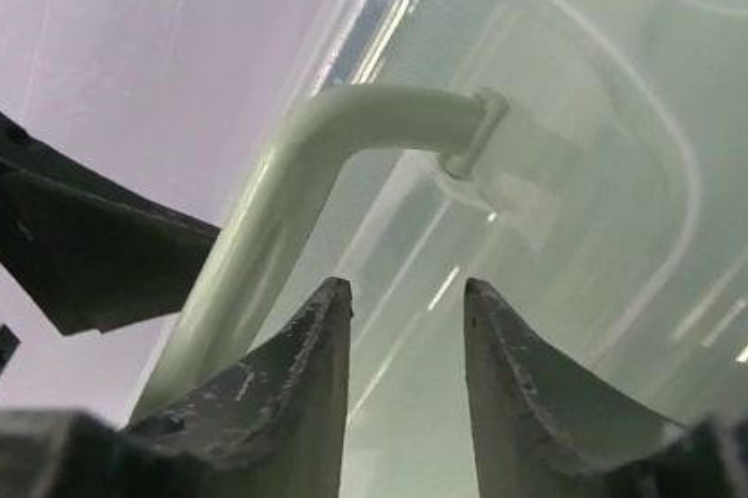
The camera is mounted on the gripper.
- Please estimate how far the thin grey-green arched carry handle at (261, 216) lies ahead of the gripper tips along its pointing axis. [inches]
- 0.4 inches.
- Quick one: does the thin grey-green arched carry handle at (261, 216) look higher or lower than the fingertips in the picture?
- Higher.
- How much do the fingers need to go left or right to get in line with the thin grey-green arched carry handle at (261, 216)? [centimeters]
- 3.0 centimeters to the left.
